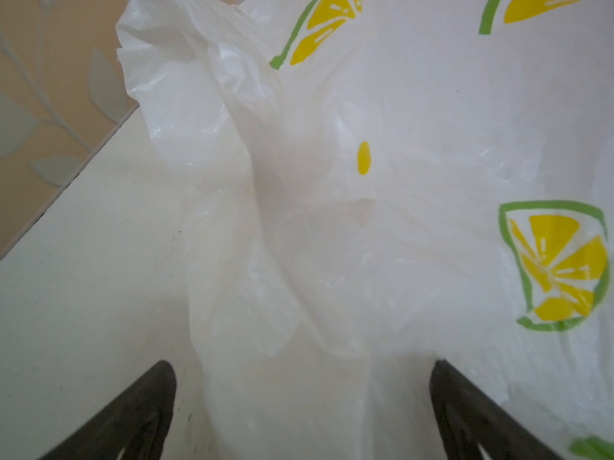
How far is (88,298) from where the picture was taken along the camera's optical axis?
0.156 metres

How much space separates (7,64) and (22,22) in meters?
0.039

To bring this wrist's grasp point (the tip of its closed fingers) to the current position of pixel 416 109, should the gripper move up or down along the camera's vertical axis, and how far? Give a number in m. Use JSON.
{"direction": "up", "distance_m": 0.112}

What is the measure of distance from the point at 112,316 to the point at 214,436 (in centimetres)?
8.8

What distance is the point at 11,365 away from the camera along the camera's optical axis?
0.138 metres

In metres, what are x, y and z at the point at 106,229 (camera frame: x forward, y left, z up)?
(0.182, 0.144, 0.000)

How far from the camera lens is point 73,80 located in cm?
26.3

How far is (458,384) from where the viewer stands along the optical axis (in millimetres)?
79

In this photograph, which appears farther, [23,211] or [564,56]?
[23,211]

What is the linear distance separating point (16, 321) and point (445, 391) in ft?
0.753

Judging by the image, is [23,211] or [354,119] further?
[23,211]

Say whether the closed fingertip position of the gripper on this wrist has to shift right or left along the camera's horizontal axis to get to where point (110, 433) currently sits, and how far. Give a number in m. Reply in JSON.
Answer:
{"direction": "left", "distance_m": 0.047}

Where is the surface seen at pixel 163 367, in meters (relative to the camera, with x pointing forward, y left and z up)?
(0.087, 0.049, -0.044)

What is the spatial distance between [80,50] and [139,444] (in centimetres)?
35.4

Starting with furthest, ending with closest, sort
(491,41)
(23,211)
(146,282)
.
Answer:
(23,211)
(146,282)
(491,41)

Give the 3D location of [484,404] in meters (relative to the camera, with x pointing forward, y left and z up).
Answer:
(0.072, -0.049, -0.045)

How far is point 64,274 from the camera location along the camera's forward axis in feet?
0.544

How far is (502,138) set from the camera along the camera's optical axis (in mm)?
122

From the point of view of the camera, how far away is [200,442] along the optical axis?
0.386 ft

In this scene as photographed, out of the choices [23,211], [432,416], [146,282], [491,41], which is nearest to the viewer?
[432,416]

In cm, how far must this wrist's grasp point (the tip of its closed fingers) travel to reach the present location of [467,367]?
7.8

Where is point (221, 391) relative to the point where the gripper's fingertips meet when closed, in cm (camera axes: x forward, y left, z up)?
(3.2, 4.0, -2.4)

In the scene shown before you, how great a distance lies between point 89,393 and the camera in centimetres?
13.0

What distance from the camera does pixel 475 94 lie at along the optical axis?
13.1cm

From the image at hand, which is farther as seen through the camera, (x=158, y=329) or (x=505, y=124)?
(x=158, y=329)

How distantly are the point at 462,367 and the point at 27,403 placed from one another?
0.704ft

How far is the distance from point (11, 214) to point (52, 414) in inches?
8.03
